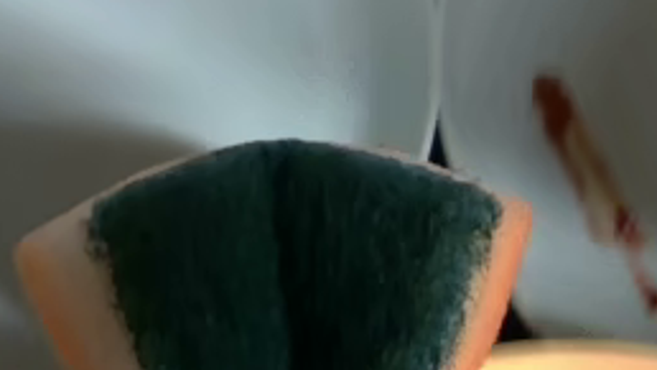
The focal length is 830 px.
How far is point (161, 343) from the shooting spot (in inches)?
2.84

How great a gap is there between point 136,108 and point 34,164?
22 millimetres

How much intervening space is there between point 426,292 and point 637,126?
13.1 cm

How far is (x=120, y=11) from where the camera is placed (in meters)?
0.166

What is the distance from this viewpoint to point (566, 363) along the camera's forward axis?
0.401 feet

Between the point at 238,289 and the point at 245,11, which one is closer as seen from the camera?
the point at 238,289

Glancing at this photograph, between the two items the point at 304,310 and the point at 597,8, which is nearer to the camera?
the point at 304,310

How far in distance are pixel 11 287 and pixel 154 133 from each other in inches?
1.56

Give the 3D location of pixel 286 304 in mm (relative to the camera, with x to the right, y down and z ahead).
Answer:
(-4, 11, 74)

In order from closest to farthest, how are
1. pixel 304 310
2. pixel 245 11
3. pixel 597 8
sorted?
pixel 304 310 < pixel 245 11 < pixel 597 8

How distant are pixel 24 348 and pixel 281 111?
0.067m

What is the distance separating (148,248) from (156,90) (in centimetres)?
9.2

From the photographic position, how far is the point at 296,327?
73mm

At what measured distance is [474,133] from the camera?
0.557 feet

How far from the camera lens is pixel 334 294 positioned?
2.95 inches

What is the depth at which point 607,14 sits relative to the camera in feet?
0.655

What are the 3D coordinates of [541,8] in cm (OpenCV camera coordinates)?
(4.8, -4.0, 19.1)

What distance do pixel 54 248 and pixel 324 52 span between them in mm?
102

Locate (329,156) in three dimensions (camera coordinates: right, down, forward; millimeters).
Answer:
(0, -3, 80)

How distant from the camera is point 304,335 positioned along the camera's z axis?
7.3cm

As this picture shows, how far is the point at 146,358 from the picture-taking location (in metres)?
0.072

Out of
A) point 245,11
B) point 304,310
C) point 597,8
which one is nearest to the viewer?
point 304,310
